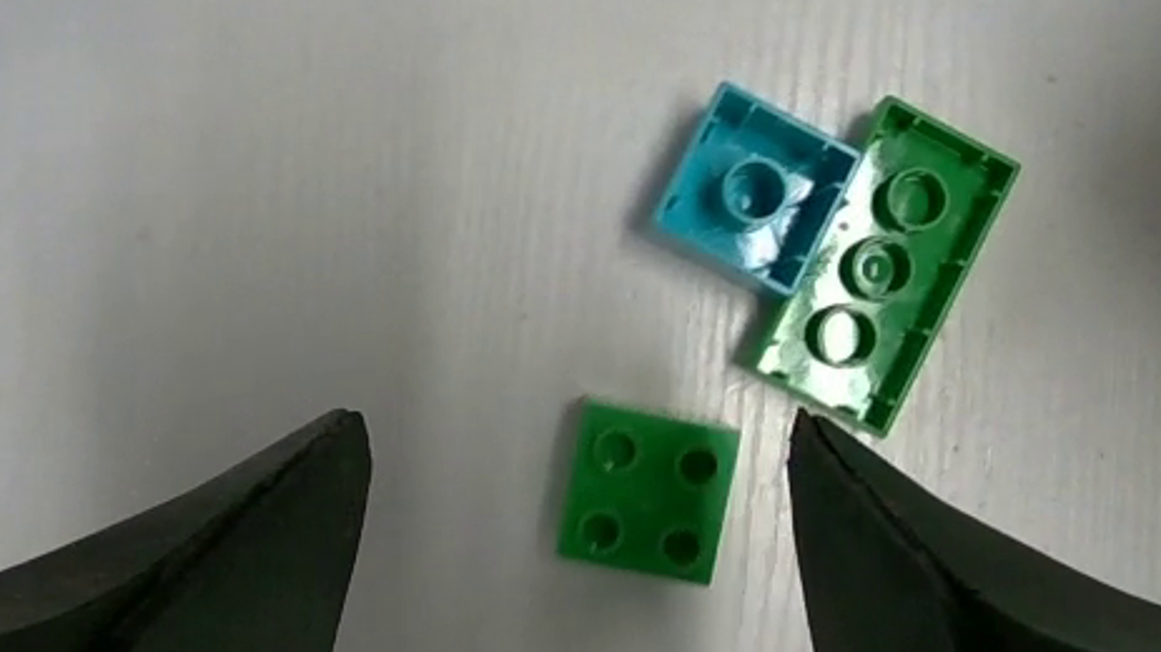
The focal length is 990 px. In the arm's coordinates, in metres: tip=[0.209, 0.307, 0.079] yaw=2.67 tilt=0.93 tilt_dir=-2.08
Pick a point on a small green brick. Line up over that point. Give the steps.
Small green brick: pixel (653, 477)
Spot straight below the gripper: (572, 422)
Offset right in the picture: about 0.016 m
Offset up in the picture: about -0.011 m
Picture right, in the arm's axes = (cos(yaw), sin(yaw)) = (cos(2.67), sin(2.67)) = (-0.891, 0.454)
Picture up, in the arm's axes = (-sin(yaw), cos(yaw)) = (-0.454, -0.891)
Move = offset right * picture right + offset up * picture up = 0.016 * (-0.891, 0.454) + (-0.011) * (-0.454, -0.891) = (-0.009, 0.017) m
Target = tip + move = (0.209, 0.307) + (-0.009, 0.017) = (0.200, 0.324) m
Distance to move = sqrt((-0.009)^2 + 0.017^2) = 0.019 m
Lined up before the move (within 0.02 m)? 0.019 < 0.02, so yes
